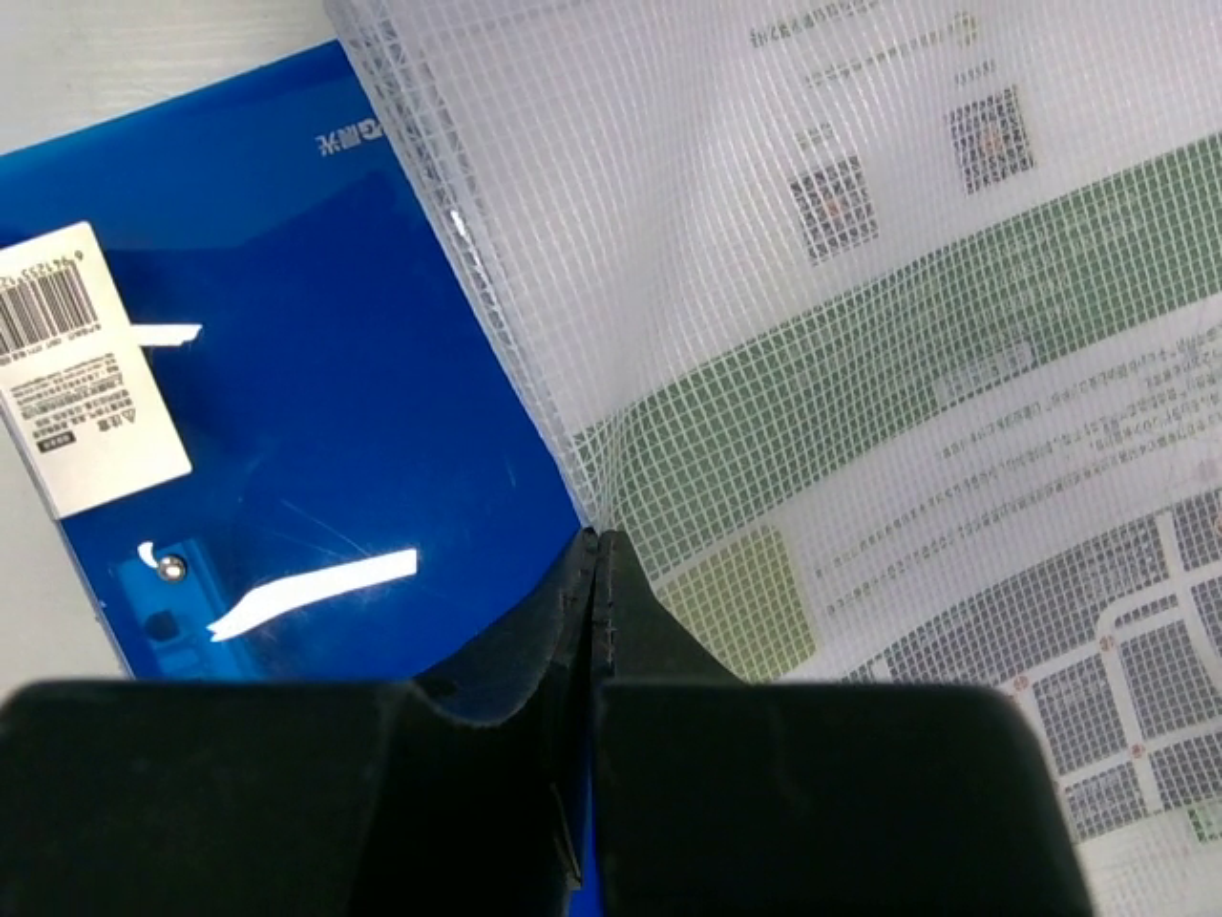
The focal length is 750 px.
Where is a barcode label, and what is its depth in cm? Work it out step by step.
Pixel: (98, 365)
Endpoints: (11, 246), (116, 498)
Span in the image = sqrt((116 - 11)**2 + (498 - 246)**2) = 273 px
Actual span ~ 7.1 cm
Distance = focal length * actual span / span in the image = 750 * 7.1 / 273 = 19.5 cm
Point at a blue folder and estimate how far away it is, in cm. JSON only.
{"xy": [287, 440], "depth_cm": 20.9}
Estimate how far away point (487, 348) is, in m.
0.205
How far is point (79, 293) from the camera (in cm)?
19.8
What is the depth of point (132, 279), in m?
0.199
